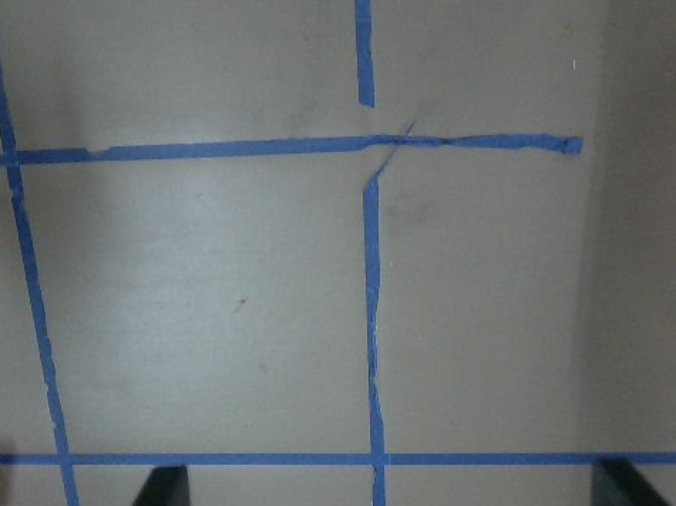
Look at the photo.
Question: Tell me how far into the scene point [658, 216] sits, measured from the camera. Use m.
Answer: 0.427 meters.

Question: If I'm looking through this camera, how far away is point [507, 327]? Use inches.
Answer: About 17.9 inches from the camera.

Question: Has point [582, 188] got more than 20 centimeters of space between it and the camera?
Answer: yes

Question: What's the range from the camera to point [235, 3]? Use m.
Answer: The depth is 0.408 meters.

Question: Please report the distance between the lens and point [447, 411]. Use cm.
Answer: The depth is 47.6 centimeters.

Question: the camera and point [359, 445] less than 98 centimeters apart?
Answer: yes

